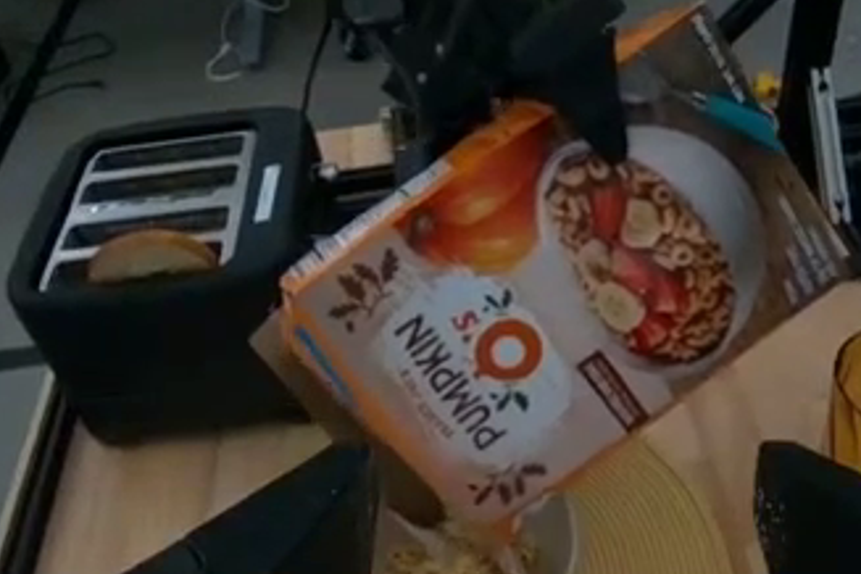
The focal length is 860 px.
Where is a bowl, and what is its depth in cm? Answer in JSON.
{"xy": [548, 538], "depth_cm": 58.6}
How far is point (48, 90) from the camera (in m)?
3.009
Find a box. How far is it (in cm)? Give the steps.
Position in the image: (543, 290)
Edge pixels: (359, 423), (760, 133)
Size in pixels = sqrt((760 - 359)^2 + (423 - 133)^2) = 495 px
Physical size: about 29.3 cm
Depth = focal length * physical size / size in pixels = 860 * 29.3 / 495 = 50.9 cm
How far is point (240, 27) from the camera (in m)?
3.179
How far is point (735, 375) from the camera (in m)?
0.728
